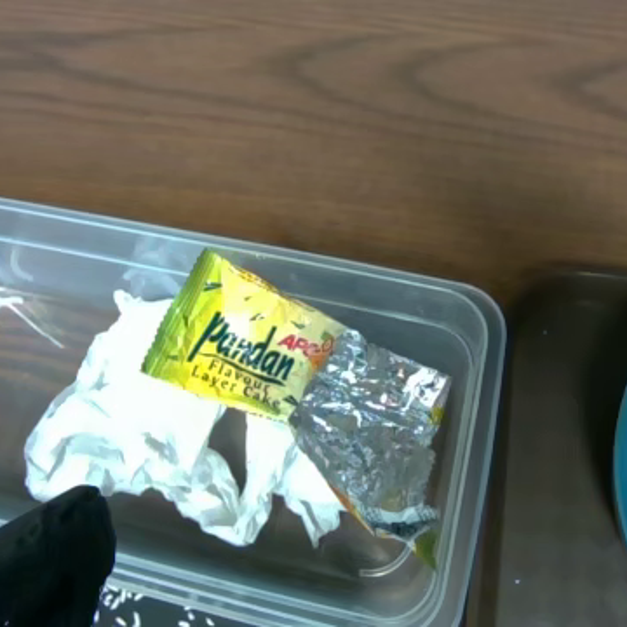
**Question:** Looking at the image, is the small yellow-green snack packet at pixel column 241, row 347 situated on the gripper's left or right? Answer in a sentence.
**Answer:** From the hand's current position, the small yellow-green snack packet at pixel column 241, row 347 is to the left.

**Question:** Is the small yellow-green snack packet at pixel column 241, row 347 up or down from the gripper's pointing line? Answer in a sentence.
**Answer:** To aim directly at the small yellow-green snack packet at pixel column 241, row 347, the end effector must shift, in its own frame, down.

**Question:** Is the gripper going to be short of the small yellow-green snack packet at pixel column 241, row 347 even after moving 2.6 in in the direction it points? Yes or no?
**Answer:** yes

